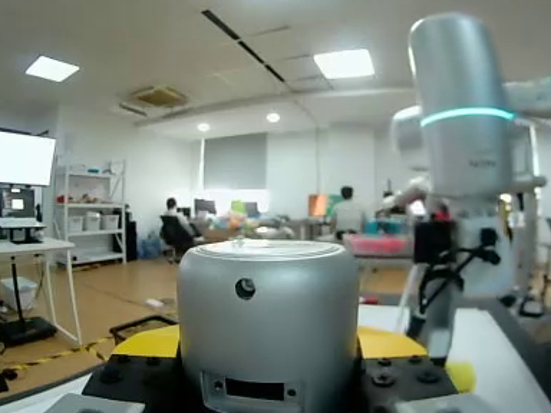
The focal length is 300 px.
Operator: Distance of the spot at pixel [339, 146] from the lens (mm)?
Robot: I'd estimate 5134 millimeters.
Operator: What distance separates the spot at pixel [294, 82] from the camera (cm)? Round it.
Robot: Estimated at 381 centimeters.
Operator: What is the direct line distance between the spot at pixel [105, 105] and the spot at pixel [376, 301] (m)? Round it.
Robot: Around 5.01 meters.
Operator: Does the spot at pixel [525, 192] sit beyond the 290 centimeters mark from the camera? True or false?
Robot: false
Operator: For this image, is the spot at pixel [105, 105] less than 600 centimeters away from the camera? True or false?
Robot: true
